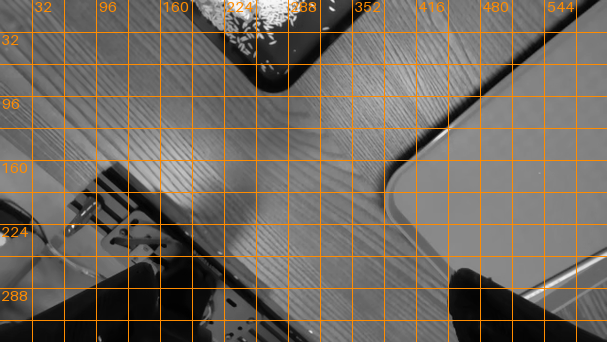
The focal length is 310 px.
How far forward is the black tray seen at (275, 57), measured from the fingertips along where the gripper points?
0.249 m

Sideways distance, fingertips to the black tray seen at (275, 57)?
left 0.029 m

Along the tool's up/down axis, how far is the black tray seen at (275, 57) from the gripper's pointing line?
up 0.040 m

